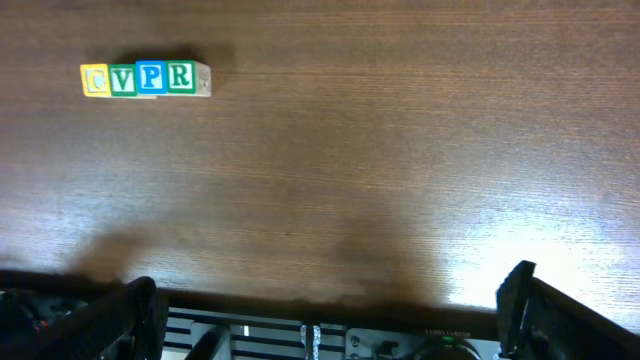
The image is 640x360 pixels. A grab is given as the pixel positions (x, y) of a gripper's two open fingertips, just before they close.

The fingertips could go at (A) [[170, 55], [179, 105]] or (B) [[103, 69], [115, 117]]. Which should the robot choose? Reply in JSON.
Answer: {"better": "A", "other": "off_balance"}

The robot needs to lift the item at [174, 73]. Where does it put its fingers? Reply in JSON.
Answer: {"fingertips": [[150, 55], [154, 107]]}

